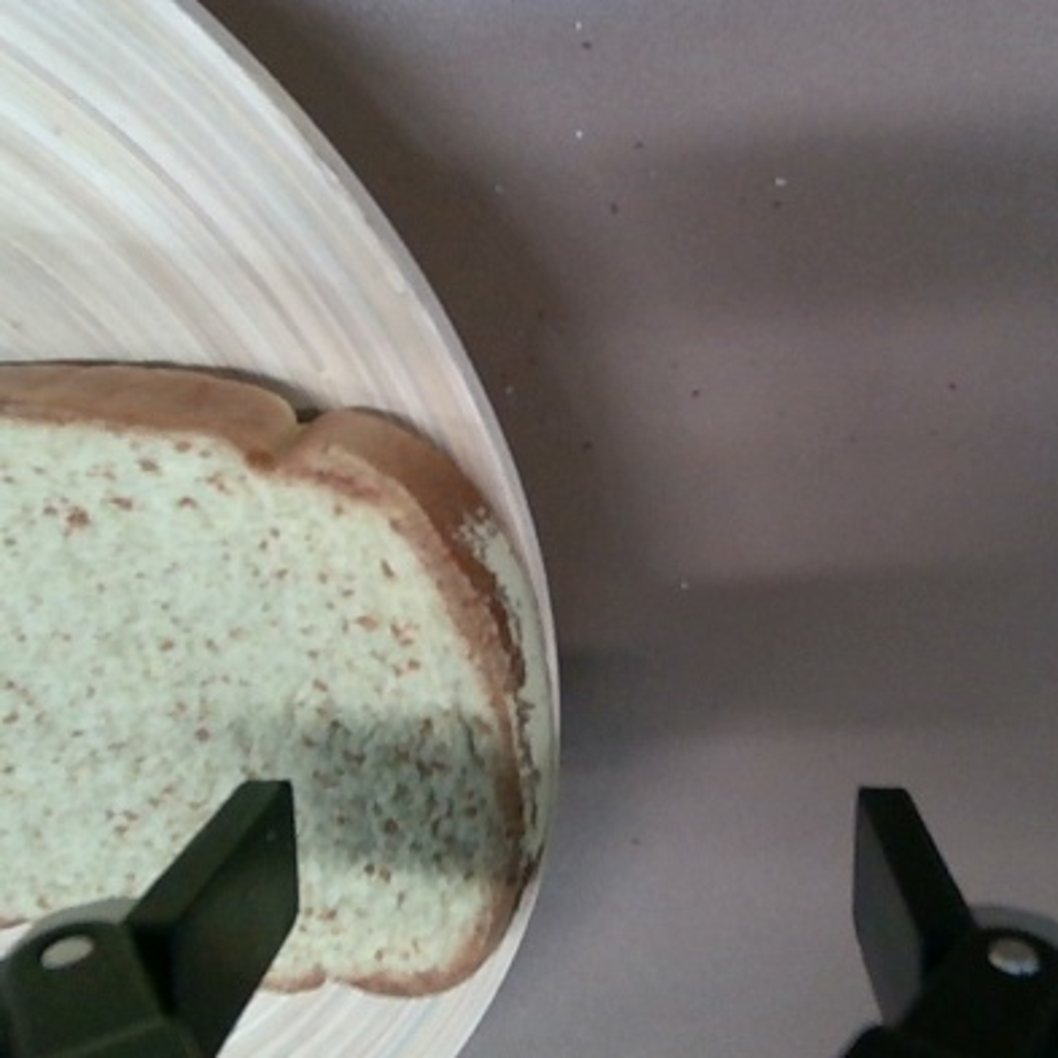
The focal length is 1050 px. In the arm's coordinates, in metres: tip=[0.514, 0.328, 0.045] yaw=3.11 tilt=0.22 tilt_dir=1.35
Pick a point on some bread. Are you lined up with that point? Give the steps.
Bread: pixel (92, 596)
Where the gripper would land: (604, 671)
Gap right in the image ~ -0.073 m
Gap up in the image ~ 0.037 m
Image right, in the arm's axes = (cos(yaw), sin(yaw)) = (cos(3.11), sin(3.11)) = (-1.000, 0.032)
Image up, in the arm's axes = (-sin(yaw), cos(yaw)) = (-0.032, -1.000)
Move = gap right * image right + gap up * image up = -0.073 * (-1.000, 0.032) + 0.037 * (-0.032, -1.000) = (0.072, -0.039) m
New position = tip + move = (0.514, 0.328) + (0.072, -0.039) = (0.586, 0.289) m
Distance to move = sqrt(0.072**2 + (-0.039)**2) = 0.082 m
Lined up (within 0.02 m)? 0.082 >= 0.02, so no
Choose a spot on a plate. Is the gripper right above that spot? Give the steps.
Plate: pixel (44, 162)
Where the gripper would land: (604, 671)
Gap right in the image ~ -0.076 m
Gap up in the image ~ 0.100 m
Image right, in the arm's axes = (cos(yaw), sin(yaw)) = (cos(3.11), sin(3.11)) = (-1.000, 0.032)
Image up, in the arm's axes = (-sin(yaw), cos(yaw)) = (-0.032, -1.000)
Move = gap right * image right + gap up * image up = -0.076 * (-1.000, 0.032) + 0.100 * (-0.032, -1.000) = (0.073, -0.102) m
New position = tip + move = (0.514, 0.328) + (0.073, -0.102) = (0.587, 0.226) m
Distance to move = sqrt(0.073**2 + (-0.102)**2) = 0.125 m
Lined up (within 0.02 m)? 0.125 >= 0.02, so no
